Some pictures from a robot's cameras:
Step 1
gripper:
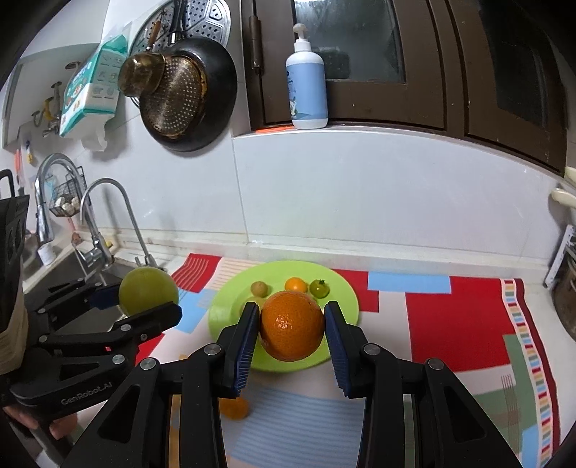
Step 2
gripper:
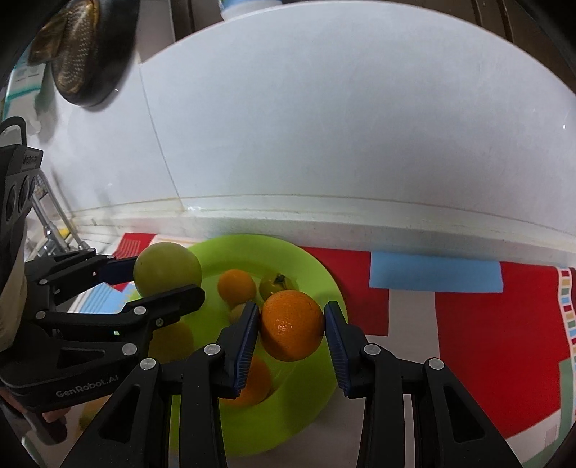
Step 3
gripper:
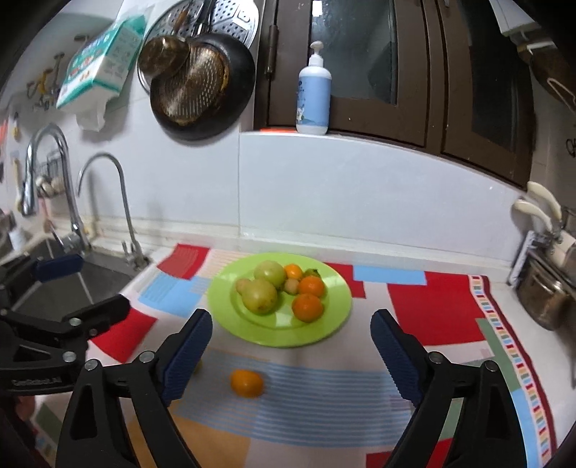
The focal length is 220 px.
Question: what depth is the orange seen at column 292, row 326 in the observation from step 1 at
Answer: ~0.104 m

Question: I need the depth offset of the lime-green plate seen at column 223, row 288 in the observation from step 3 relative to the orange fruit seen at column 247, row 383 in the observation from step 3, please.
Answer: ~0.148 m

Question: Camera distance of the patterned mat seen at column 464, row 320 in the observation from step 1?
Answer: ~0.255 m

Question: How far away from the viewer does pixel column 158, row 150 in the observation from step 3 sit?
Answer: ~0.385 m

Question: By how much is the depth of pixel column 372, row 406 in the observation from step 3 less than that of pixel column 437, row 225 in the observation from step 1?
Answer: 0.129 m

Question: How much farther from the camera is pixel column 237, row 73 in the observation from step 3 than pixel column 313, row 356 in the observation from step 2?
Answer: 0.134 m

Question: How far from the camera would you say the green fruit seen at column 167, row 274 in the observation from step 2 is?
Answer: ~0.128 m

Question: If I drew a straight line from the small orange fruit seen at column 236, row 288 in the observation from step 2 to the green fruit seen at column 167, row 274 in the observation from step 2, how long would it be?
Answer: ~0.063 m

